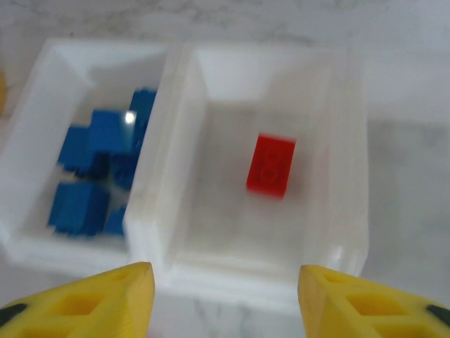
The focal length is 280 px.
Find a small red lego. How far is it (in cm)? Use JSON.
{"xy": [269, 170], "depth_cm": 22.3}
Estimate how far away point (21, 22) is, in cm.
35.9
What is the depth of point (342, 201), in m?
0.16
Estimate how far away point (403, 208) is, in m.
0.23
